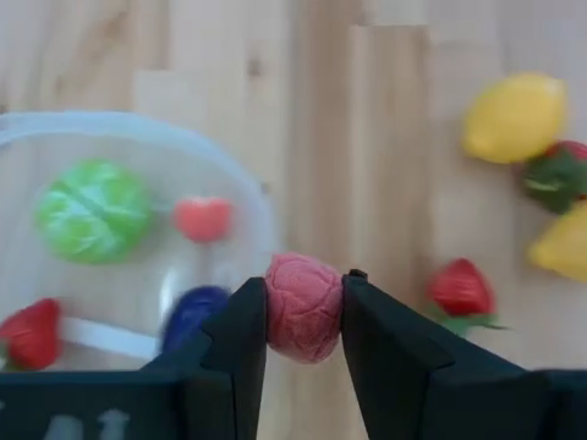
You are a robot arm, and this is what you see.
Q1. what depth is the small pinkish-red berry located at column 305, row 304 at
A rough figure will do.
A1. It's about 102 mm away.

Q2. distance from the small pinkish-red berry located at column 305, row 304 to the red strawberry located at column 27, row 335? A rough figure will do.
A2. 153 mm or so.

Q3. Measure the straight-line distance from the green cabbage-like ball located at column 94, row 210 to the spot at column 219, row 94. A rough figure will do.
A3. They're about 104 mm apart.

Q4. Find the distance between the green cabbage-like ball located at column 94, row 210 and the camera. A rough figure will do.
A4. I'd say 171 mm.

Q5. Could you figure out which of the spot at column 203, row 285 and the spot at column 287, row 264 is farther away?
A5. The spot at column 203, row 285 is more distant.

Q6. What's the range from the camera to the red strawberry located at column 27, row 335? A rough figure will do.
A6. I'd estimate 177 mm.

